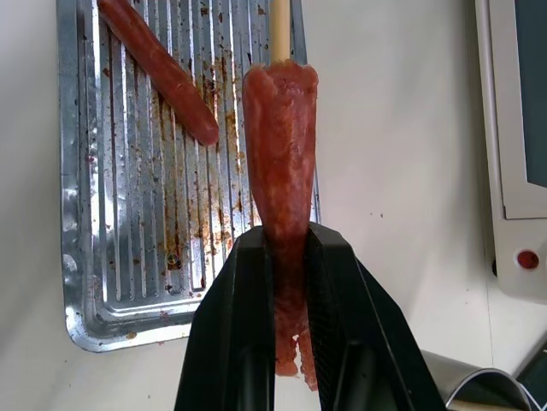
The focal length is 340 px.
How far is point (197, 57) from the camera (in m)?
0.199
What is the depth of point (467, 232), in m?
0.268
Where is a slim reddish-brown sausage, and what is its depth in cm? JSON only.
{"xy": [280, 163], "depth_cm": 8.2}
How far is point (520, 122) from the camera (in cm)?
22.9
